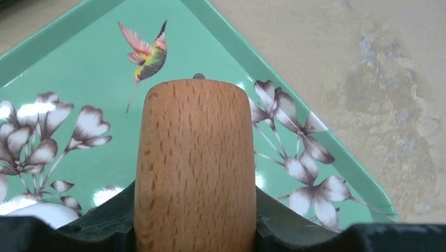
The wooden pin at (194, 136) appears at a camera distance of 8.9cm.
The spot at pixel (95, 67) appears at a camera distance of 24.9cm.
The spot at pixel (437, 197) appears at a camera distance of 29.5cm.
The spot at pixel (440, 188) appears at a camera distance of 29.8cm.
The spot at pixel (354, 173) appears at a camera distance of 27.2cm.
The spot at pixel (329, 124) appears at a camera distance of 28.6cm.
